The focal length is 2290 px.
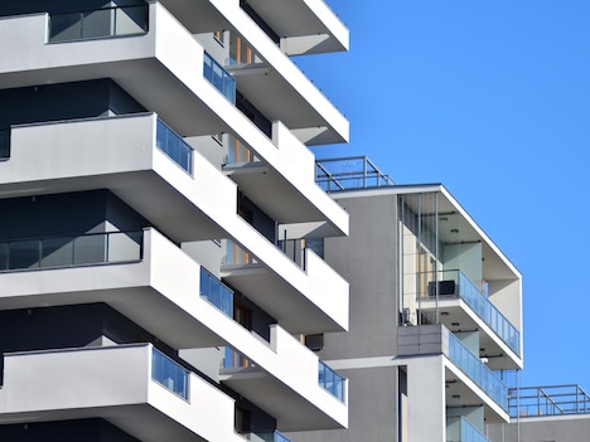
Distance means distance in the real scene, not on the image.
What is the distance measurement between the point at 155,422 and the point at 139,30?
9.51m

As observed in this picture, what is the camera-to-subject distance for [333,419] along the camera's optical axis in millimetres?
62649

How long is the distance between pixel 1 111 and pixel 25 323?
5350 mm

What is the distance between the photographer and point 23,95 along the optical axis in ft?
178

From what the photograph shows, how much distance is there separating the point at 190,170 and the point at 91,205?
278cm

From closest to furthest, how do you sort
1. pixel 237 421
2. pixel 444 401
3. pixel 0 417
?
pixel 0 417, pixel 237 421, pixel 444 401

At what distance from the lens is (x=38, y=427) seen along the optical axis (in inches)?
2032

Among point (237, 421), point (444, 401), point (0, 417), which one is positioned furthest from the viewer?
point (444, 401)

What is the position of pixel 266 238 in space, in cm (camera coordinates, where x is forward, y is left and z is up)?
(6185, 76, -48)

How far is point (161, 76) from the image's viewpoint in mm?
54063

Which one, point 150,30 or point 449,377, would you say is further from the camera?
point 449,377

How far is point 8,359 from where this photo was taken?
50.8m

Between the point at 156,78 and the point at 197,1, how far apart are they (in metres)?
3.75

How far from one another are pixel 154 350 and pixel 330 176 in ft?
85.4

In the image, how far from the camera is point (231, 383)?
2319 inches

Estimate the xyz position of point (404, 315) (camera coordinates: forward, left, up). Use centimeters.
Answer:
(7616, -362, -314)

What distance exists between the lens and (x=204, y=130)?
57.3 meters

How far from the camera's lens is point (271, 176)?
199 feet

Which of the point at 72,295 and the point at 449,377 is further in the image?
the point at 449,377

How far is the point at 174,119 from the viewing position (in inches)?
2227

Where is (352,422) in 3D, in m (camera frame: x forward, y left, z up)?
(74.05, -1.85, -6.51)

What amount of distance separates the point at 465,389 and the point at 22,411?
1203 inches
